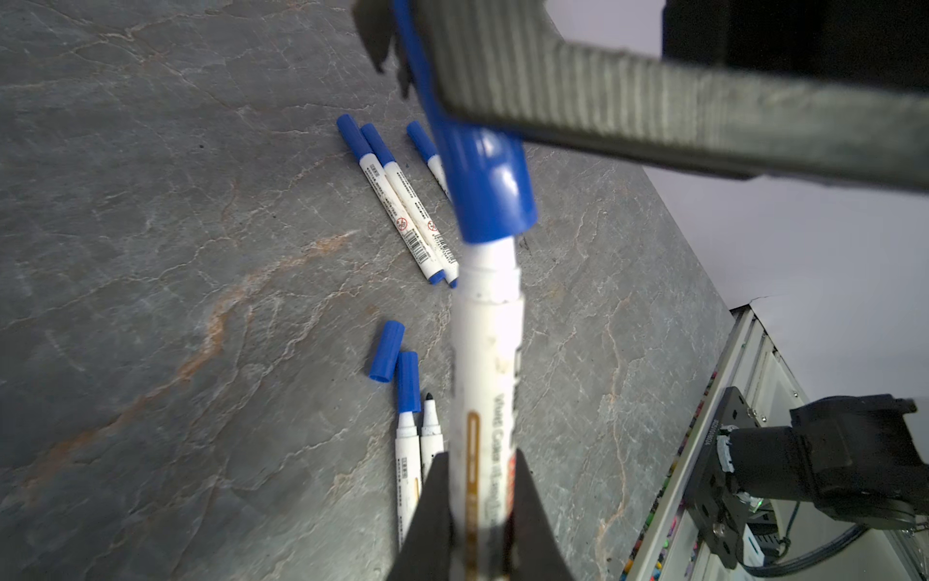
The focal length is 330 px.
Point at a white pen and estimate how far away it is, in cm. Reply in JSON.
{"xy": [430, 434], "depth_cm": 19.3}
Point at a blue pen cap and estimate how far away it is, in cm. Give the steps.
Location: (392, 335)
Endpoints: (379, 381), (397, 321)
Apparent span = sqrt((397 - 379)**2 + (381 - 321)**2) = 63 px
True span ~ 3.6 cm
Depth = focal length * true span / apparent span = 330 * 3.6 / 63 = 18.9 cm
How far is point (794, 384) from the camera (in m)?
0.543
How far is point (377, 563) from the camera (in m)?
0.167
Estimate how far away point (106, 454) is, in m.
0.135
